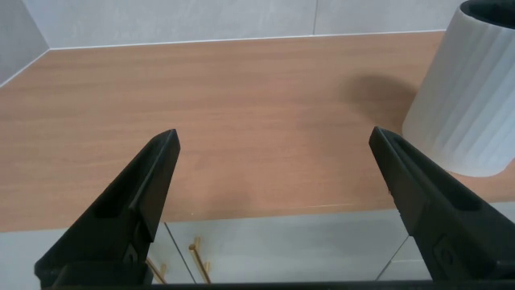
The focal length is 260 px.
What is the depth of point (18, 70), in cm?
64.6
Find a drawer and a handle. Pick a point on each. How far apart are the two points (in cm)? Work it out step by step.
Drawer: pixel (339, 246), depth: about 45.9 cm
Handle: pixel (203, 267), depth: about 46.2 cm
Gap across the image: about 24.2 cm
Depth gap = 46.2 - 45.9 = 0.3 cm
Straight-line distance = sqrt(gap across the image^2 + depth gap^2) = sqrt(24.2^2 + 0.3^2) = 24.2 cm
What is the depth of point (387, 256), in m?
0.527
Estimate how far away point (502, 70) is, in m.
0.289
